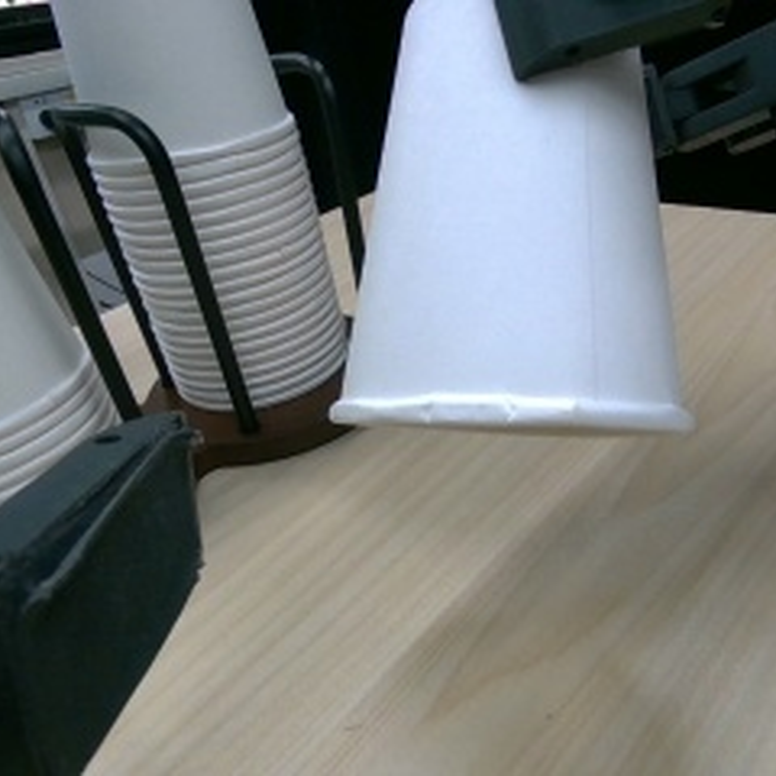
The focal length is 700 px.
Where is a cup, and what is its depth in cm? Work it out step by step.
Location: (518, 227)
Endpoints: (510, 425), (518, 82)
Apparent size = √((518 - 510)² + (425 - 82)²) = 343 px
Physical size ≈ 6.5 cm
Depth = focal length × physical size / apparent size = 700 × 6.5 / 343 = 13.3 cm
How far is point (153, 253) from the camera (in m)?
0.243
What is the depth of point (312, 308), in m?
0.271
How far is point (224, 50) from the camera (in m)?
0.224
